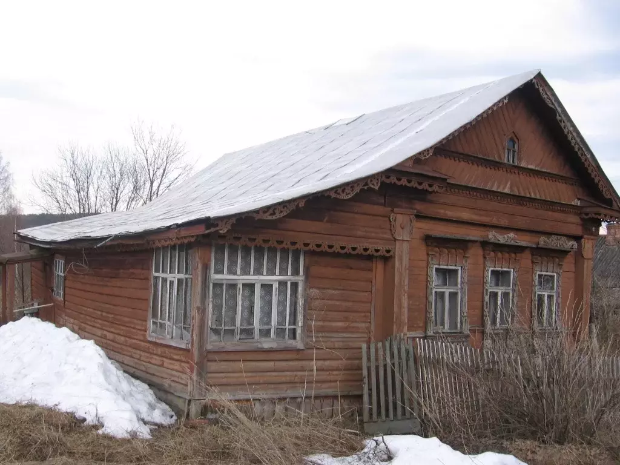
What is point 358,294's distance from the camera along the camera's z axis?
30.1 ft

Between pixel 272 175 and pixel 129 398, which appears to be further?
pixel 272 175

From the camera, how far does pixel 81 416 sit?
7023mm

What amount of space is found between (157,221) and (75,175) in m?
30.3

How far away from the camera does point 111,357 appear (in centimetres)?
1065

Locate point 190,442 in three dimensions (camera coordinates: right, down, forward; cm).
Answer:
(-125, 219, 669)

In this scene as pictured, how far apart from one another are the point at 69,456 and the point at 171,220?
299 centimetres

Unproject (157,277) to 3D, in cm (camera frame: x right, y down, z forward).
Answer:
(-218, 63, 915)

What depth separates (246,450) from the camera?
637cm

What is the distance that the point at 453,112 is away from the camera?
1011 cm

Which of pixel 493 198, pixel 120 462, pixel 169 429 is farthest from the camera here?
pixel 493 198

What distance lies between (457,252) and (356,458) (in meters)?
4.98

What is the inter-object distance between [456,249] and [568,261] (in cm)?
334

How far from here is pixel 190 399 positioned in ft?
25.3

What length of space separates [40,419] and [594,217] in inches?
406

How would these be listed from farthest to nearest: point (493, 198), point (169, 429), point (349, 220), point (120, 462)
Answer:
point (493, 198) → point (349, 220) → point (169, 429) → point (120, 462)

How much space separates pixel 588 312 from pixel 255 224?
7.78m

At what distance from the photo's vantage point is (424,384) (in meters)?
8.68

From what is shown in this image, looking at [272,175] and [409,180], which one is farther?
[272,175]

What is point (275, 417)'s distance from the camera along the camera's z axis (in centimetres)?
784

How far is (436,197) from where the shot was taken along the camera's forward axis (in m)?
10.0

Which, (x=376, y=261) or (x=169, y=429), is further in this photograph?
(x=376, y=261)

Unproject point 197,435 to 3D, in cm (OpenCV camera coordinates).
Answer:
(-122, 220, 698)
